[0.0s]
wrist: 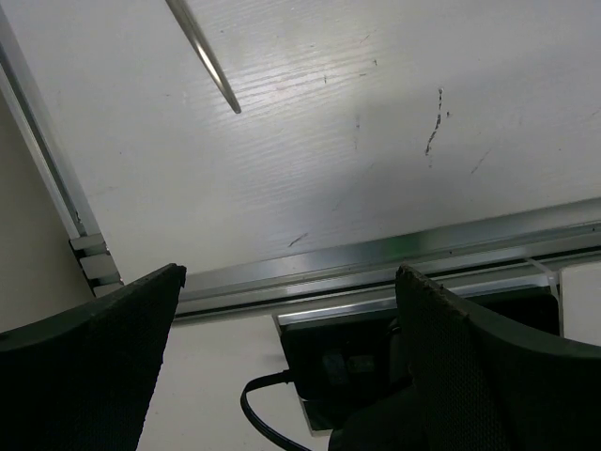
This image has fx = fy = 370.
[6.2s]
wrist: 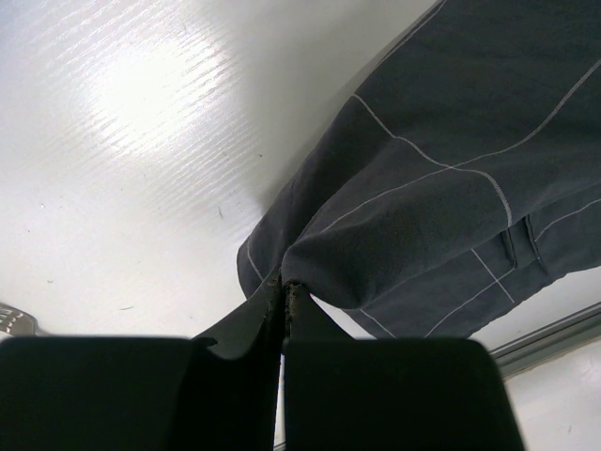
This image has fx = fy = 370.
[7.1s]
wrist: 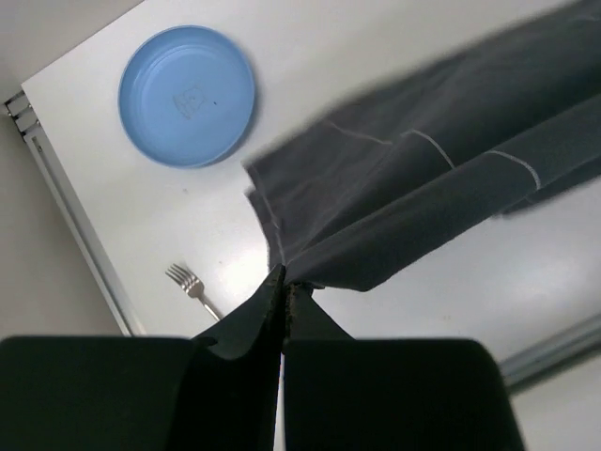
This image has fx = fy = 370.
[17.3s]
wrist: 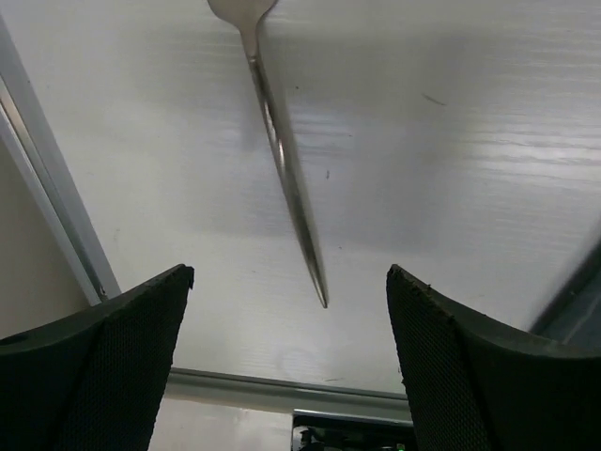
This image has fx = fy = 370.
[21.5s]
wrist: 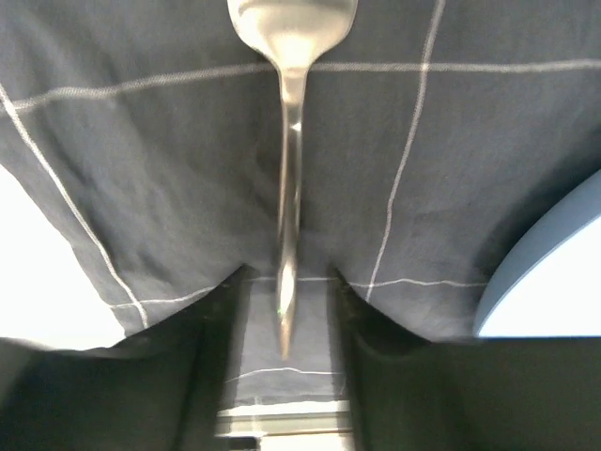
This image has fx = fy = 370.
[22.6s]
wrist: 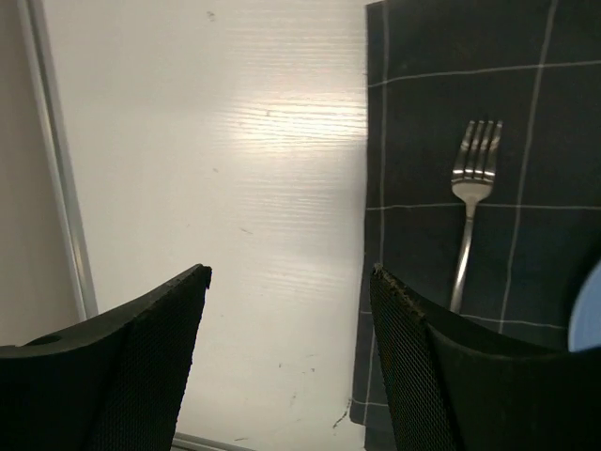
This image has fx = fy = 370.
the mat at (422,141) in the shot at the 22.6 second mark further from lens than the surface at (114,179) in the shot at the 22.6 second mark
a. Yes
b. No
b.

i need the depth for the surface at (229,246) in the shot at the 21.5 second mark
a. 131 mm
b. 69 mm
a.

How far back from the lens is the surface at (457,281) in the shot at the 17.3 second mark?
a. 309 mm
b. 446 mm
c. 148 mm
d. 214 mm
d.

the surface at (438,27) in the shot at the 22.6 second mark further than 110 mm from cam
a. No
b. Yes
b.

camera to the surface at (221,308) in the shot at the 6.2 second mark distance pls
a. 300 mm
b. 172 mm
a.

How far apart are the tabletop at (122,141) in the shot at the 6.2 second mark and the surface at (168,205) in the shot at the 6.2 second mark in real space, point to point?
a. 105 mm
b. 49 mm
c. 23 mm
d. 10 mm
b.

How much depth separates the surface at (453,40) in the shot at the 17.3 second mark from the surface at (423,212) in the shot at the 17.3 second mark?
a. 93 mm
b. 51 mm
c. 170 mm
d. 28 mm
b.

